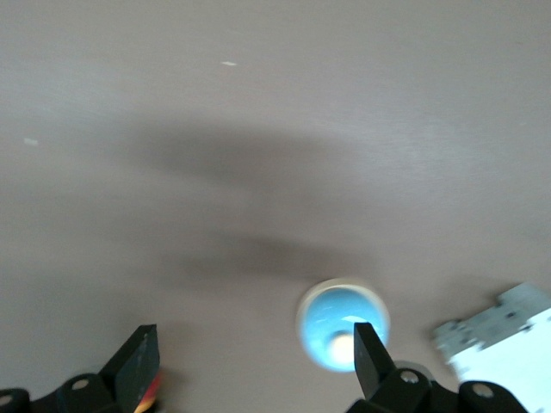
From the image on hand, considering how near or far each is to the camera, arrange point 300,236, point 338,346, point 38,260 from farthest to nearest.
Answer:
point 38,260, point 300,236, point 338,346

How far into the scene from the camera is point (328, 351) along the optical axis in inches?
8.74

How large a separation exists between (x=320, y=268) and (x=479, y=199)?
120 millimetres

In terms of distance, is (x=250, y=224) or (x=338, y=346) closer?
(x=338, y=346)

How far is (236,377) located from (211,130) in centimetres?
19.7

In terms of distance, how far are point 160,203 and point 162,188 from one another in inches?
0.47

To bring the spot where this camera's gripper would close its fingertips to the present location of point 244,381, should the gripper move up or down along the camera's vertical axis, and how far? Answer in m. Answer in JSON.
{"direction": "down", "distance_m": 0.082}

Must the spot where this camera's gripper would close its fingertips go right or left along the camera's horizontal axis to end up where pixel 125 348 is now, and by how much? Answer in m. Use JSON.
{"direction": "left", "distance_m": 0.046}

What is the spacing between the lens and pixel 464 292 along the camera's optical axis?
238 mm

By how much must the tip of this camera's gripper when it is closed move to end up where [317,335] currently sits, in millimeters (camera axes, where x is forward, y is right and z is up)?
(61, 38, -27)

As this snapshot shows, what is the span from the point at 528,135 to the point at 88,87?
1.014 feet

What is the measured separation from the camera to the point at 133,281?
0.265 meters

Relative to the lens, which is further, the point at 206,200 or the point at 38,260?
the point at 38,260

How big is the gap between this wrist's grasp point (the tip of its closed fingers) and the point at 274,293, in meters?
0.091

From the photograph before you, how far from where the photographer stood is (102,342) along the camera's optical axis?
27.8 cm

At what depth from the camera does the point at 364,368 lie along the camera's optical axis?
0.423 ft

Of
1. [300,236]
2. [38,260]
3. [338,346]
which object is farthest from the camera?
[38,260]

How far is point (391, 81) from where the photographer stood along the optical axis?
8.71 inches

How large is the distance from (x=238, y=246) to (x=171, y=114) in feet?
0.354

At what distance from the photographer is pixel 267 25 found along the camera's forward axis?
0.224 meters

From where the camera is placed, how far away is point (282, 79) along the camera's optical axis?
0.751ft

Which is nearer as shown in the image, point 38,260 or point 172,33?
point 172,33

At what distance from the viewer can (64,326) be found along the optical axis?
279mm

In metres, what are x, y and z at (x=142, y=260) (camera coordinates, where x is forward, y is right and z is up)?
(0.262, -0.106, -0.041)

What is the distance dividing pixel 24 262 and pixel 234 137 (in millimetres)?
206

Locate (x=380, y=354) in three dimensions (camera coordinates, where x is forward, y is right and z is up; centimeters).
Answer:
(11.8, 3.7, -5.2)

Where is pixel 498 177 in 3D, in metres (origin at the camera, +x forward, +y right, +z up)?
(0.223, 0.150, 0.020)
